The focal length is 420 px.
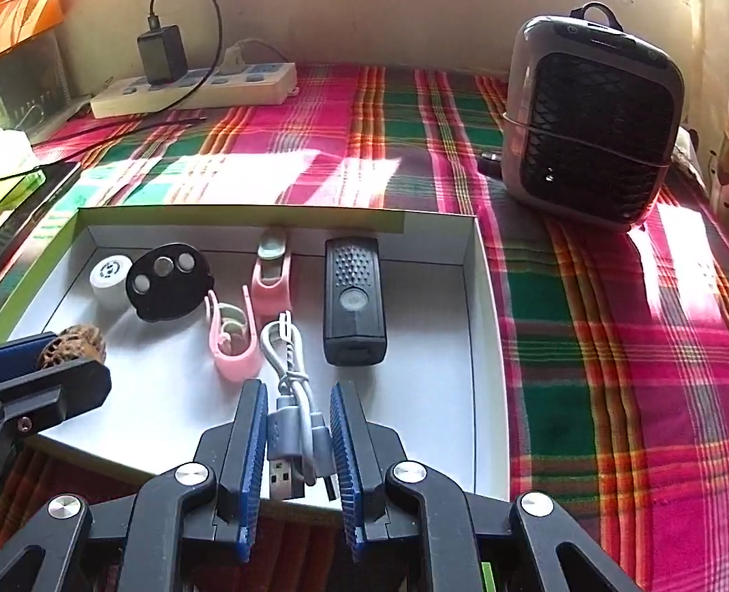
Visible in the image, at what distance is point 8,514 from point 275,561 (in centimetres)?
13.2

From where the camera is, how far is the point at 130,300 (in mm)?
194

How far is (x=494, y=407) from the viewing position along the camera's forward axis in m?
0.151

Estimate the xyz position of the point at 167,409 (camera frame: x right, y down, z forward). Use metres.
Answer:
(-0.088, 0.053, 0.171)

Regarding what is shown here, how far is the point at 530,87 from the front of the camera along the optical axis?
216 mm

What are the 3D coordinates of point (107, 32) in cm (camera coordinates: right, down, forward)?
(-35.1, -38.5, 43.0)

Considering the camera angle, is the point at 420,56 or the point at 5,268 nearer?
the point at 5,268

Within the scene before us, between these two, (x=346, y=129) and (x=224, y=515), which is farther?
(x=346, y=129)

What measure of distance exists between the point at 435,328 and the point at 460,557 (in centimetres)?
14.9

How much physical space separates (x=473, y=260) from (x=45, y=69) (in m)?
0.620

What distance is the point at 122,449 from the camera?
15.5cm

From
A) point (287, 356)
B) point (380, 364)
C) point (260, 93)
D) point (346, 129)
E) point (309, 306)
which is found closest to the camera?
point (287, 356)

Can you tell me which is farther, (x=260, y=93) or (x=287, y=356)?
(x=260, y=93)

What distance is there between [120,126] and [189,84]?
0.093 meters

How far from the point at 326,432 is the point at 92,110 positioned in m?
0.516

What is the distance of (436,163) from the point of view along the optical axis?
309 millimetres

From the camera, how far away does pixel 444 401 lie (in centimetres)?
17.9

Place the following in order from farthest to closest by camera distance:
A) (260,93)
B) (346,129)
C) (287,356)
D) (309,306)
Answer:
(260,93) > (346,129) > (309,306) > (287,356)

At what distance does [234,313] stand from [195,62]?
46.1cm

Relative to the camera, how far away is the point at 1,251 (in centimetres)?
22.9

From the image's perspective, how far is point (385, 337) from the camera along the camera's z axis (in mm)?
177

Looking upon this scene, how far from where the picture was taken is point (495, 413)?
0.486 ft

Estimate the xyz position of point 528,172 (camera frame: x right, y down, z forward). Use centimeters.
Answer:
(10.9, -7.8, 25.1)
